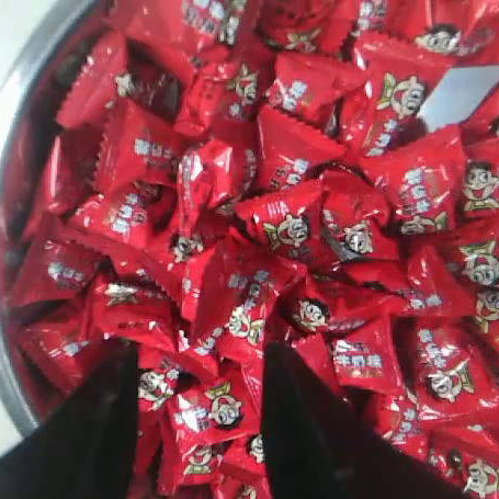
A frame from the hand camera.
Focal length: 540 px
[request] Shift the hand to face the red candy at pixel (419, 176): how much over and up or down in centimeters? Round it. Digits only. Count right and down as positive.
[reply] (7, -3)
